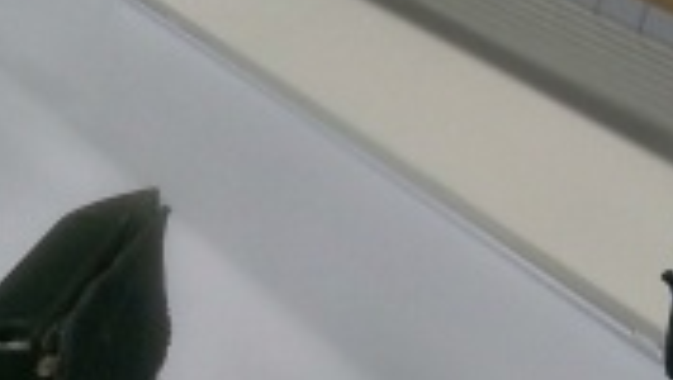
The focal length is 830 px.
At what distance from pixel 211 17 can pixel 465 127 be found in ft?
0.490

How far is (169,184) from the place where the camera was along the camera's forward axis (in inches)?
14.25

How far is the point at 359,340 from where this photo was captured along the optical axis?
12.03 inches

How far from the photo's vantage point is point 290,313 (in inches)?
12.35

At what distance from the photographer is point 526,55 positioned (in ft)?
1.329

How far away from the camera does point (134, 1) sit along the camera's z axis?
45.9 cm

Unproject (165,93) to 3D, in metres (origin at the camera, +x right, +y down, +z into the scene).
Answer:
(-0.084, -0.047, 0.406)

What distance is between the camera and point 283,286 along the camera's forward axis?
32.3cm

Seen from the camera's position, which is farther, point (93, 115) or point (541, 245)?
point (93, 115)

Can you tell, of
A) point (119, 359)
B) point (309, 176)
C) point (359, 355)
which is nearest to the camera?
point (119, 359)

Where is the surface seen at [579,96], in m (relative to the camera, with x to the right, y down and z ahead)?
(0.112, -0.043, 0.382)

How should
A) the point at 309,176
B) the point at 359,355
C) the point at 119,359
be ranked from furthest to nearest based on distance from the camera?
the point at 309,176, the point at 359,355, the point at 119,359

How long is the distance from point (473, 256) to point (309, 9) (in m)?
0.171

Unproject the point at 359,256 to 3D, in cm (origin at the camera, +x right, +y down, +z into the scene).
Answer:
(0.9, 2.7, 33.3)

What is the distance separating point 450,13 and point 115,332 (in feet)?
1.224

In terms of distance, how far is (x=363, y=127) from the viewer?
1.214ft

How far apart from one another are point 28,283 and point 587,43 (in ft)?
1.238

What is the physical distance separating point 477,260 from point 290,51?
0.480 feet

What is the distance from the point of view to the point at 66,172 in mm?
367

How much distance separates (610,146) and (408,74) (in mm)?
99

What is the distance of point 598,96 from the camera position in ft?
1.252

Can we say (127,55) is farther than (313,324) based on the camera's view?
Yes

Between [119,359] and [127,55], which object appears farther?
[127,55]
